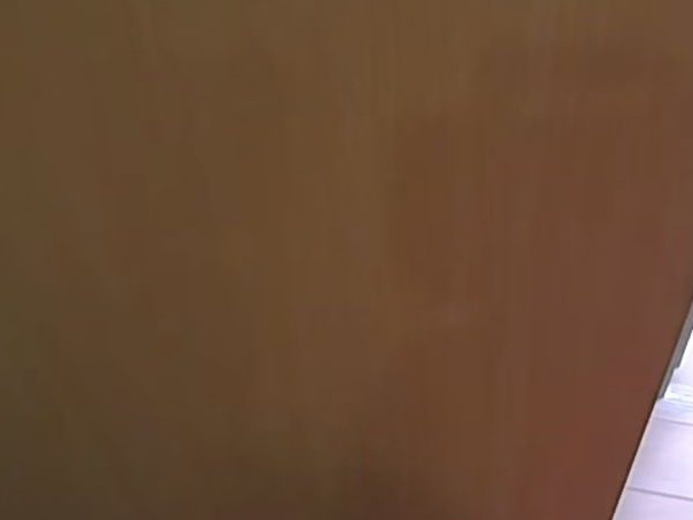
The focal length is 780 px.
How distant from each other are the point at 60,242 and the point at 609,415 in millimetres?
500

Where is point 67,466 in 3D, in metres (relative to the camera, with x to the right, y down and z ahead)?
(-0.223, 0.172, 0.652)

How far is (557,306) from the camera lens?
24.0cm

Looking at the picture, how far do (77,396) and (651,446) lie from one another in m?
1.24

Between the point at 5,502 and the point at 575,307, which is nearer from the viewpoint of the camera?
the point at 575,307

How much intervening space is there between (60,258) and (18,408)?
120mm

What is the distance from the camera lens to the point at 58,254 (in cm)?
64.9

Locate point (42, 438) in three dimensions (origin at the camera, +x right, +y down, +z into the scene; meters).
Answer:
(-0.235, 0.144, 0.639)

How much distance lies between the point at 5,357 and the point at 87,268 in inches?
3.73

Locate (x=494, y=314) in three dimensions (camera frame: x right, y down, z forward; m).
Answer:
(0.050, 0.019, 0.252)

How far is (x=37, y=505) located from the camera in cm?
63.3

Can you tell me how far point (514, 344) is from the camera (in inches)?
10.20

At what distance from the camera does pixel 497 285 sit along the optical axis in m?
0.24

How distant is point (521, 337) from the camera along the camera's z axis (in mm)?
255

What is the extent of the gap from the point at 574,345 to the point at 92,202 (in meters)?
0.51

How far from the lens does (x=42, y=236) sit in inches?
25.05

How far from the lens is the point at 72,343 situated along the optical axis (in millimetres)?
659

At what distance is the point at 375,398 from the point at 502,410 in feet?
0.18

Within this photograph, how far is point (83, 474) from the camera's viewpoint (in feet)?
2.17
